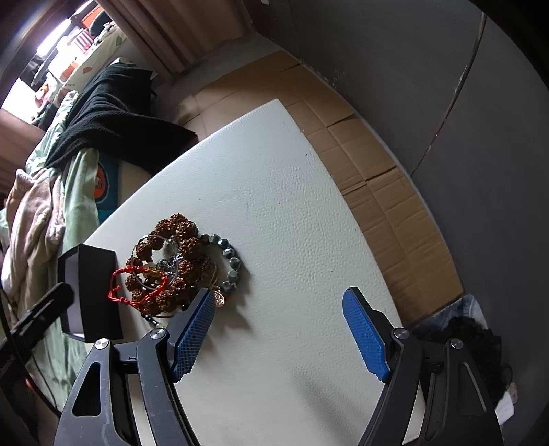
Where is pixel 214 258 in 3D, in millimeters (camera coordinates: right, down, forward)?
(-54, 19, 175)

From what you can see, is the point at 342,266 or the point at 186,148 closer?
the point at 342,266

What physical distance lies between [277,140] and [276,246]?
97 millimetres

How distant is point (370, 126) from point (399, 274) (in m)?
0.510

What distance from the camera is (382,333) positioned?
7.3 centimetres

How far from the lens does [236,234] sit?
17.3 cm

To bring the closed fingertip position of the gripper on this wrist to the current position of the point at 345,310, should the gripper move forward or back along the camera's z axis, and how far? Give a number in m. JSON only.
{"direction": "back", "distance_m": 0.018}

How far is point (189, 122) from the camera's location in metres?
0.865

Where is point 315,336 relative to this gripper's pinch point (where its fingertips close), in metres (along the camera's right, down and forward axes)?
(0.026, 0.037, 0.011)

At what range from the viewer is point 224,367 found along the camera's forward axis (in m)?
0.154

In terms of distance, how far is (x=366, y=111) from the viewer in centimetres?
59.1

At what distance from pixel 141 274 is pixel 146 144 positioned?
64.5 cm

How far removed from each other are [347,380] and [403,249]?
511mm

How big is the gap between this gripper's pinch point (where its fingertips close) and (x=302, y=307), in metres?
0.029

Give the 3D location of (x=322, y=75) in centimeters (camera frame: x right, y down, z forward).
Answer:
(19.1, -69.0, 70.8)

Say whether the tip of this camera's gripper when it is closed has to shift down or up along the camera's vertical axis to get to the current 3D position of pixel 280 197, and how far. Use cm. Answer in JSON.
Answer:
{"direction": "up", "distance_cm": 6.8}

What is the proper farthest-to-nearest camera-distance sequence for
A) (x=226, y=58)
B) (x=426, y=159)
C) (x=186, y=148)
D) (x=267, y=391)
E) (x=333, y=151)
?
1. (x=226, y=58)
2. (x=186, y=148)
3. (x=333, y=151)
4. (x=426, y=159)
5. (x=267, y=391)

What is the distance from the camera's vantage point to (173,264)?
181mm

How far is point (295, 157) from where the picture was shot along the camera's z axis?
0.171 meters

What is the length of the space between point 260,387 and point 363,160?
66.3cm

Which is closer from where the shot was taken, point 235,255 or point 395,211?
point 235,255

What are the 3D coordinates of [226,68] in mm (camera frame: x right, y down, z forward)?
(-298, -970, 913)

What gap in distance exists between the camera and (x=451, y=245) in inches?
18.33

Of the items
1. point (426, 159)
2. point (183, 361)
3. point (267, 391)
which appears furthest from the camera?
point (426, 159)

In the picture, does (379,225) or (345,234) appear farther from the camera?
(379,225)

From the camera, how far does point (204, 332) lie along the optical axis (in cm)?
9.5

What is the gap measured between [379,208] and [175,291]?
581 millimetres
